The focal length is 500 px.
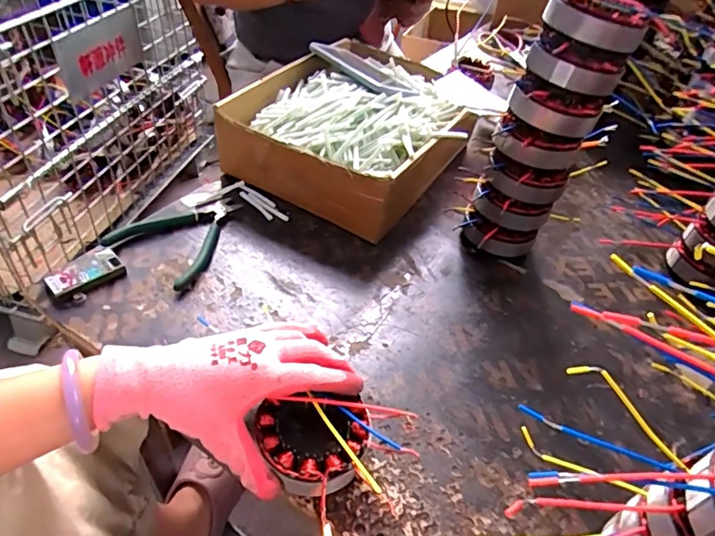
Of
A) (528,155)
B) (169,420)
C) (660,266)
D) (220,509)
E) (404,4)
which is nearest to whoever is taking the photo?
(169,420)

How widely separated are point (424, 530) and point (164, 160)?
1.232m

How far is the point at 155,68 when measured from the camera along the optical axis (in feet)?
4.249

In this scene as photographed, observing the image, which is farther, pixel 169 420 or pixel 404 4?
pixel 404 4

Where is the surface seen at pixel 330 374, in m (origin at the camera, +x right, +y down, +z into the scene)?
(-0.020, 0.079, 0.369)

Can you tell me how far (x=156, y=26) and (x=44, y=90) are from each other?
0.348 m

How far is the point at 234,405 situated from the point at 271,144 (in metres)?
0.318

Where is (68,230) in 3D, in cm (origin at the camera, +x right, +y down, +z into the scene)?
(-63.9, -8.2, 109.5)

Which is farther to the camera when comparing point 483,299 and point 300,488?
point 483,299

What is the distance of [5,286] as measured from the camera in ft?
3.186

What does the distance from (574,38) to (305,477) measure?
0.428 meters

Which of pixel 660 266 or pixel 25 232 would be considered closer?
pixel 660 266

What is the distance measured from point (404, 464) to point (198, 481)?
0.404 meters

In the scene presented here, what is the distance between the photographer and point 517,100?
49.4 cm

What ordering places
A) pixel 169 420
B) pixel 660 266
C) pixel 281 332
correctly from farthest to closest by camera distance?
pixel 660 266, pixel 281 332, pixel 169 420

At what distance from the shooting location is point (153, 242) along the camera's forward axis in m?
0.541

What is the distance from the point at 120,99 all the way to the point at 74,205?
14.21 inches

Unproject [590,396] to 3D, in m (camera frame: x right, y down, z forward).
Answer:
(0.216, 0.120, 0.461)

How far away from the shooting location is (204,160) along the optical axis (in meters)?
1.498

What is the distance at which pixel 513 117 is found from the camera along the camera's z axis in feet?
1.676

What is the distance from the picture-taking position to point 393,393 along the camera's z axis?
1.438 feet

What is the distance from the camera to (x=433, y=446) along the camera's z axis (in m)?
0.408

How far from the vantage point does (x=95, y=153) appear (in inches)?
45.65
